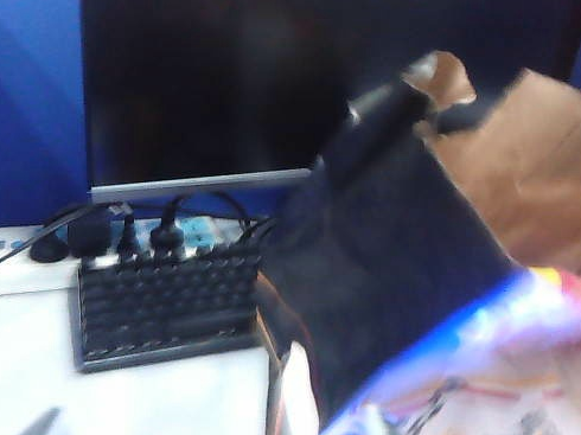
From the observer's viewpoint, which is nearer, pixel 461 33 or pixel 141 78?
pixel 141 78

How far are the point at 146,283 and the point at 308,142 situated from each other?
22.7 cm

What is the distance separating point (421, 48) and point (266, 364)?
0.376 metres

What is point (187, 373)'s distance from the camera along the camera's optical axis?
1.627ft

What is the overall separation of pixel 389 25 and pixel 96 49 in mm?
298

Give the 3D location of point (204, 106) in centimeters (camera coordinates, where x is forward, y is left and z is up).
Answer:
(50.8, 8.2, 10.7)

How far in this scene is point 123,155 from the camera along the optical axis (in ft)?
1.617

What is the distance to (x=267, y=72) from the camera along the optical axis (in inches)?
20.58

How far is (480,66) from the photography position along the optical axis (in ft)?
2.126

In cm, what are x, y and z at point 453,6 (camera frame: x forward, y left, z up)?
(59.1, -17.7, 23.0)

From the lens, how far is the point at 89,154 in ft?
1.573

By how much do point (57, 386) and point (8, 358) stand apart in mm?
62

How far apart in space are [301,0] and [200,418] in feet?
1.270

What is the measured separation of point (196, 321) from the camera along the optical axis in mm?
510

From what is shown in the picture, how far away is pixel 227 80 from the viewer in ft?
1.662

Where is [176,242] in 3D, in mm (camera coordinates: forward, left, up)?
(616, 132, -29)

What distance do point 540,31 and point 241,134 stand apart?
40.1 cm

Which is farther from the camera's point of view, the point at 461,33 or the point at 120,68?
the point at 461,33

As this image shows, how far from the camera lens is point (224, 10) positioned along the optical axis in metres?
0.477

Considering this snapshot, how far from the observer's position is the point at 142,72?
0.468m
